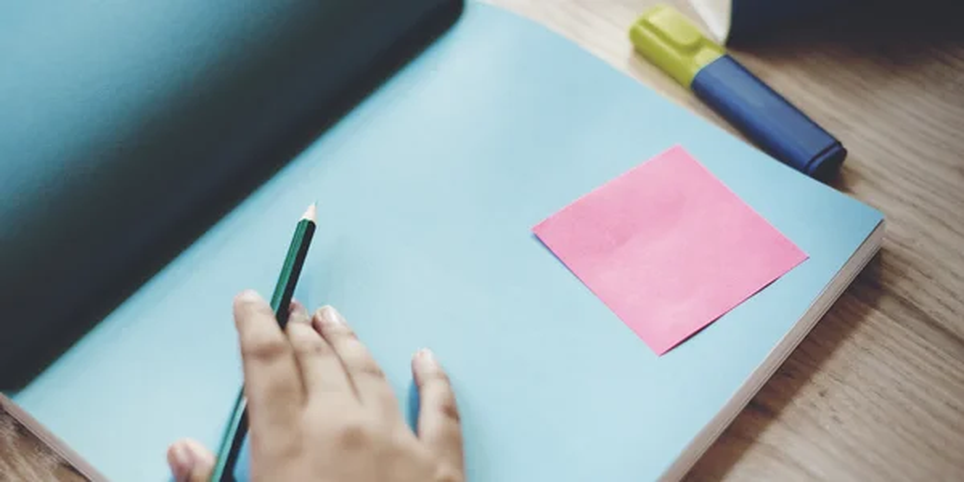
**Question:** What's the distance to the pink sticky note at (x=669, y=246) from the camera position?
**Answer:** 477 mm

**Question:** Width across the pink sticky note at (x=669, y=246), please.
**Answer:** 79 mm

